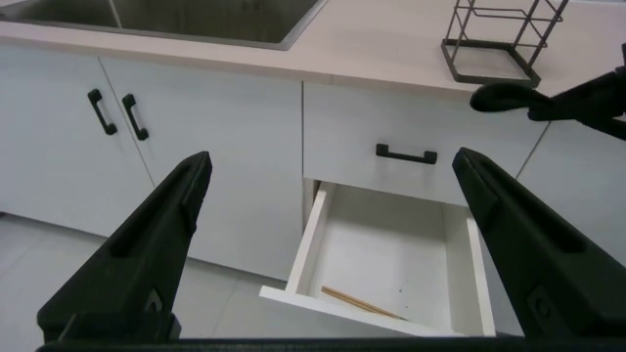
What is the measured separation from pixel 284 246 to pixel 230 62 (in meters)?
0.48

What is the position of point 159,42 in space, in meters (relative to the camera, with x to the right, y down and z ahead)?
(-0.274, -0.253, 0.572)

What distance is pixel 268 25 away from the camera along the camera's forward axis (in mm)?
906

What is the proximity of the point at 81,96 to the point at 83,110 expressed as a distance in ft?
0.13

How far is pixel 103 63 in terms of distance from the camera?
0.60 m

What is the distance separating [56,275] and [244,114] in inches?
38.04

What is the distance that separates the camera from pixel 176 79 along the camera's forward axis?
0.58 m

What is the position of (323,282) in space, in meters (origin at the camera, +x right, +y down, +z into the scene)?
(0.024, 0.212, 0.684)

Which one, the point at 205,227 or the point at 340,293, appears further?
the point at 205,227

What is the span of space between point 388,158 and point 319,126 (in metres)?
0.14

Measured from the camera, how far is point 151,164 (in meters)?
0.75

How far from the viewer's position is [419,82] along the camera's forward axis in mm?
468

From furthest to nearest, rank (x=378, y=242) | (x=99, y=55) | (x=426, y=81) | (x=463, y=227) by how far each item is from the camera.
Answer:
(x=378, y=242) > (x=463, y=227) > (x=99, y=55) > (x=426, y=81)

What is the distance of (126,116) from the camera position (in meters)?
0.67

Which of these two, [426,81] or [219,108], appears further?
[219,108]

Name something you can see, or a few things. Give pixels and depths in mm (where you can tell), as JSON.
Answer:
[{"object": "drawer", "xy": [303, 244], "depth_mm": 591}, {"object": "black handle", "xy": [406, 154], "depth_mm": 545}, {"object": "chopsticks", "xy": [362, 303]}]

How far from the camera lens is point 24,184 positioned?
3.143 feet

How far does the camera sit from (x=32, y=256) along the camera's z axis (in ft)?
3.62
